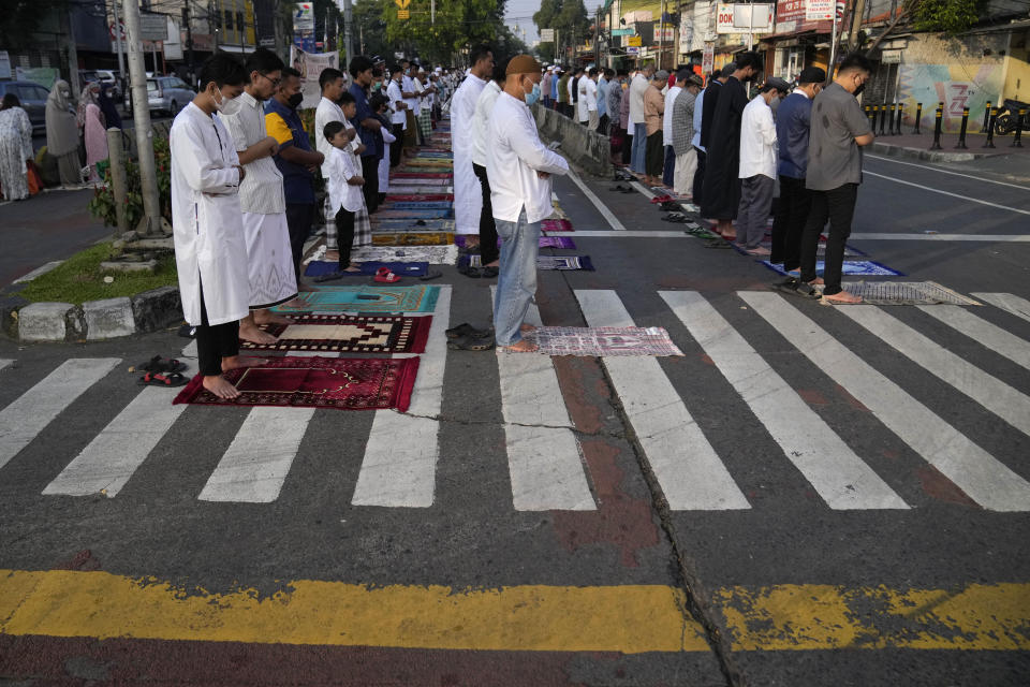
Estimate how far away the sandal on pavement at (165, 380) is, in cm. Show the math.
Opposite edges: (140, 378), (189, 380)
Actual size ≈ 30.7 cm
Size in pixels = √((189 - 140)² + (380 - 378)²) = 49 px
Focal length ≈ 880 px
Distance = focal length · actual size / size in pixels = 880 · 30.7 / 49 = 551.3 cm
